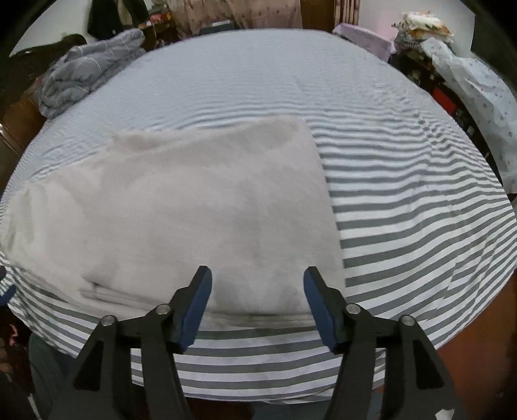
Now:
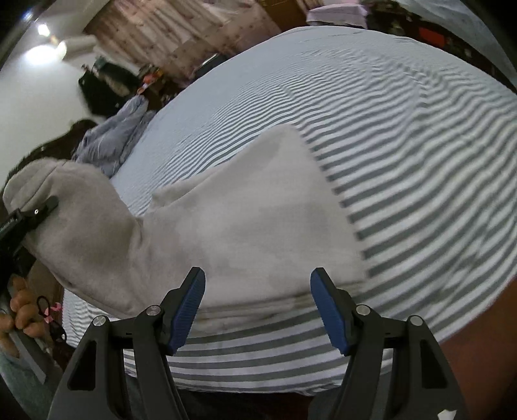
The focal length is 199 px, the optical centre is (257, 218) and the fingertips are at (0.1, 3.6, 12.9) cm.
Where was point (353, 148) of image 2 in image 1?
[355, 171]
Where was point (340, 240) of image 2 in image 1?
[327, 263]
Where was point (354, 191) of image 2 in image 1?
[349, 216]
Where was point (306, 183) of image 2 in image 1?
[307, 189]
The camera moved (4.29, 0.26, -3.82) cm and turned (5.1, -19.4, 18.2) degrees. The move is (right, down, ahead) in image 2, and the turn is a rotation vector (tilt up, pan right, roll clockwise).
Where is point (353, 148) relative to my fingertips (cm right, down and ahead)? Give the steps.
Same point in image 1: (355, 171)
Lens distortion: large, but it has little effect on this depth
With the camera's turn undone = (355, 171) rotated by (-5.1, 19.4, -18.2) degrees = (430, 133)
Disparity in x = 430 - 353 = 77 px
Pixels from centre = 430 - 257 = 173 px
Depth = (focal length · move right - pixels from centre · move ahead) / disparity = (199 · 4.29 - 173 · (-3.82)) / 77 = (853.71 - (-660.86)) / 77 = 1514.57 / 77 = 19.7 cm
Right of the camera ≈ 10.9 cm
Down from the camera ≈ -8.0 cm
Offset = (right, down, depth) - fingertips = (10.9, -8.0, 19.7) - (0.1, 3.6, 12.9) = (10.8, -11.6, 6.8) cm
If I closed now, would that point be between the fingertips? no
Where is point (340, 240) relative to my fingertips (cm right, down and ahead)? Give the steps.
Same point in image 1: (327, 263)
Lens distortion: small
With the camera's turn undone = (327, 263) rotated by (-5.1, 19.4, -18.2) degrees = (436, 251)
Disparity in x = 436 - 340 = 96 px
Pixels from centre = 436 - 257 = 179 px
Depth = (focal length · move right - pixels from centre · move ahead) / disparity = (199 · 4.29 - 179 · (-3.82)) / 96 = (853.71 - (-683.78)) / 96 = 1537.49 / 96 = 16.0 cm
Right of the camera ≈ 7.2 cm
Down from the camera ≈ 1.8 cm
Offset = (right, down, depth) - fingertips = (7.2, 1.8, 16.0) - (0.1, 3.6, 12.9) = (7.1, -1.8, 3.1) cm
If I closed now, would that point be between the fingertips? no
